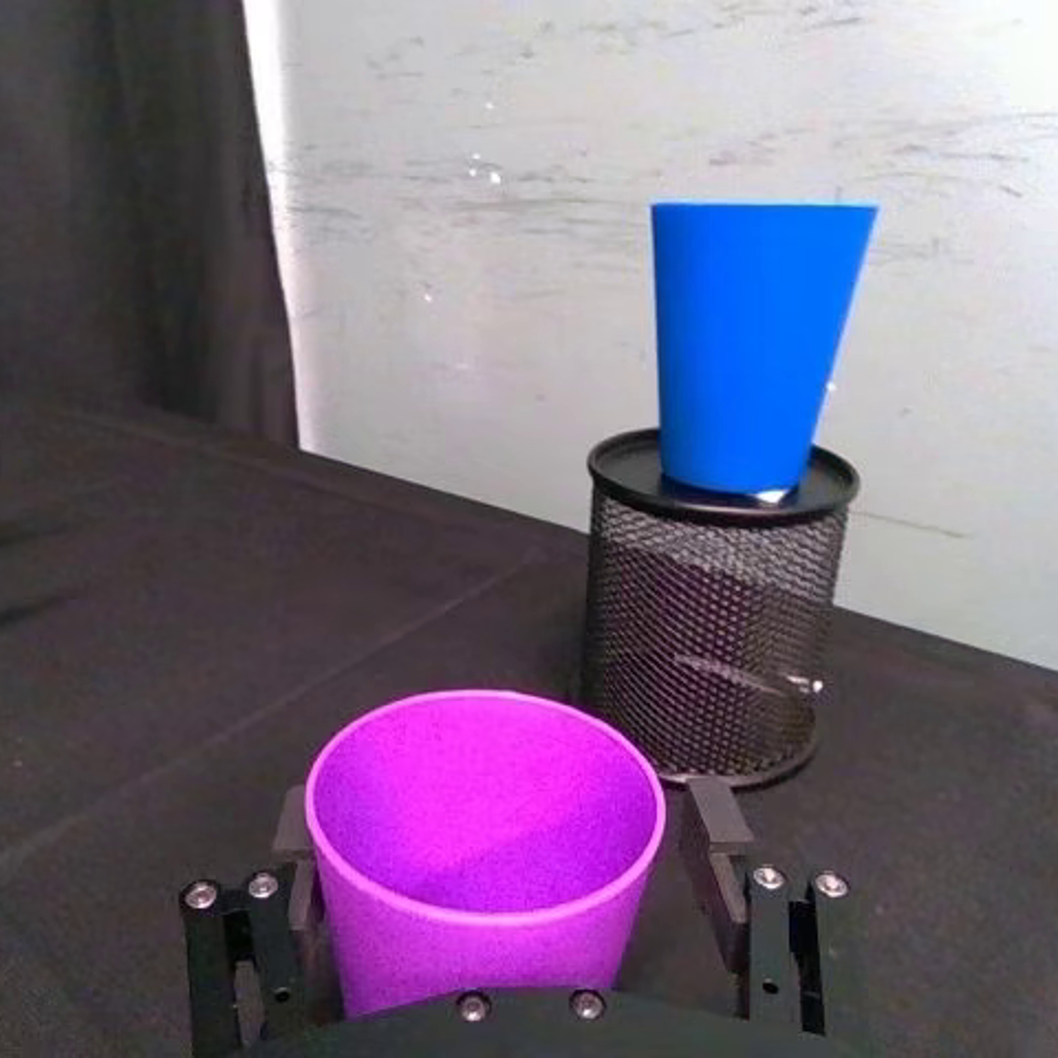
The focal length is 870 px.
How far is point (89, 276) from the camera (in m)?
0.835
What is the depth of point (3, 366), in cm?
80.5
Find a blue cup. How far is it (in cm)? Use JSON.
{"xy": [757, 281], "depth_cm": 23.3}
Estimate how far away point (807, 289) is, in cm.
23.3
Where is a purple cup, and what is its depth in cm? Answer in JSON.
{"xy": [486, 825], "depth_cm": 16.8}
